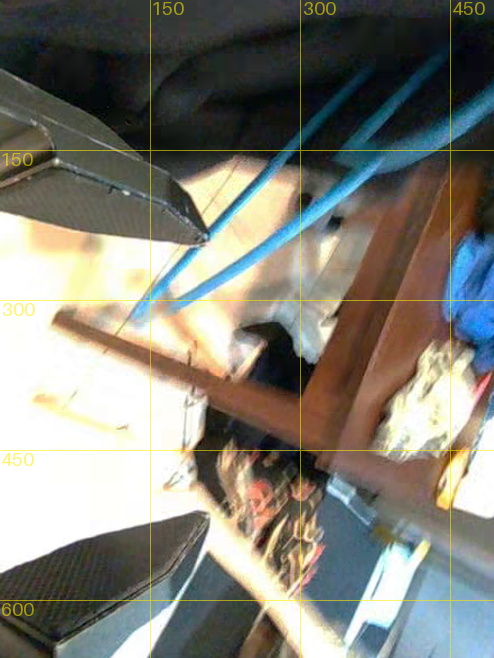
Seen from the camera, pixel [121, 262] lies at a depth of 1033 millimeters.
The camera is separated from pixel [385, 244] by 582 millimeters.
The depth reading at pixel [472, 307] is 687 millimeters.
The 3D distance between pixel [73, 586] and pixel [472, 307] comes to 719 millimeters.
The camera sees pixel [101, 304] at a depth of 1014 millimeters.
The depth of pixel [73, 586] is 79 millimeters.
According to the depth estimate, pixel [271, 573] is 629 millimeters from the camera.
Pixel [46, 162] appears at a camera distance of 70 millimeters.
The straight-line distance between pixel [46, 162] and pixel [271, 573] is 674 millimeters.
